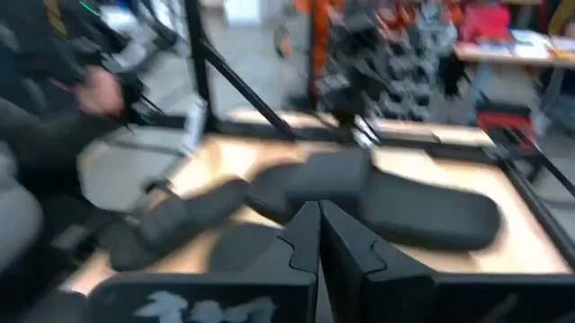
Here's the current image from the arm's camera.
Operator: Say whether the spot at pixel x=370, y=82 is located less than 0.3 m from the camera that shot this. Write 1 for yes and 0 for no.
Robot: 0
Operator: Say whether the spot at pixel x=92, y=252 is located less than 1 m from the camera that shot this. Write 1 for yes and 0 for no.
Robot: 1
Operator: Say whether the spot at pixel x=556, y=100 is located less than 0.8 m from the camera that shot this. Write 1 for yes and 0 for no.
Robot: 0
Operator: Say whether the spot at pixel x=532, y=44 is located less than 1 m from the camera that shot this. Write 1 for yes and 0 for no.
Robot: 0
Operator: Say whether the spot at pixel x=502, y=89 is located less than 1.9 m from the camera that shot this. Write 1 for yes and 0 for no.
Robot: 0
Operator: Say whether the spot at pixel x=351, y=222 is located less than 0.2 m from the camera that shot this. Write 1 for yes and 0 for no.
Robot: 1
